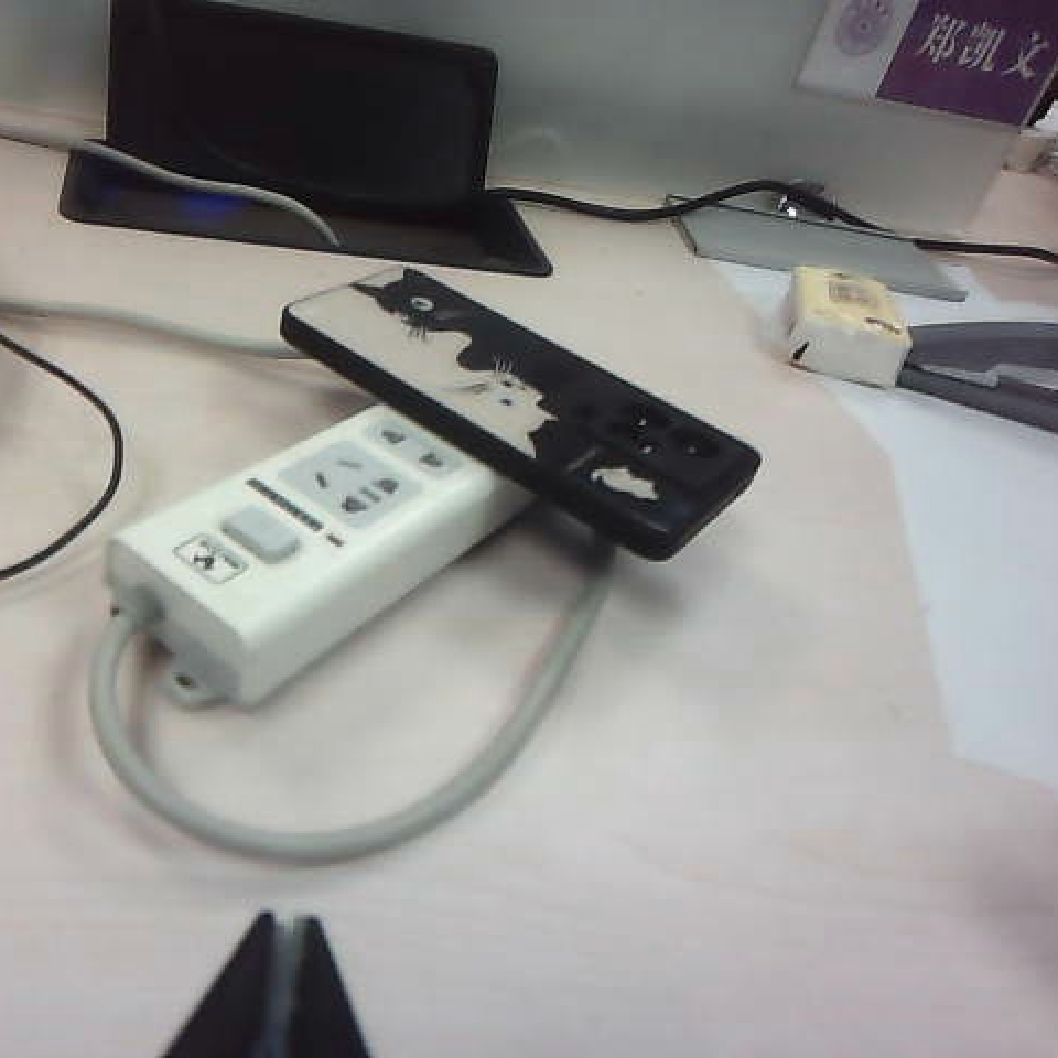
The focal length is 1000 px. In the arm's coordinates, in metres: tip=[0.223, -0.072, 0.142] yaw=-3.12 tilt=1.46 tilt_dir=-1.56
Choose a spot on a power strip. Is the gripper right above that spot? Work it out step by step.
Power strip: at (265, 567)
Where the gripper would land: below the image
Offset right in the image ≈ -0.013 m
Offset up in the image ≈ 0.163 m
Image right, in the arm's axes = (cos(yaw), sin(yaw)) = (cos(-3.12), sin(-3.12)) = (-1.000, -0.022)
Image up, in the arm's axes = (-sin(yaw), cos(yaw)) = (0.022, -1.000)
Move = offset right · image right + offset up · image up = -0.013 · (-1.000, -0.022) + 0.163 · (0.022, -1.000) = (0.017, -0.163) m
Goal = tip + move = (0.223, -0.072) + (0.017, -0.163) = (0.240, -0.235) m
Length of the move = √(0.017² + (-0.163)²) = 0.164 m
Lined up (within 0.02 m)? 0.164 ≥ 0.02, so no
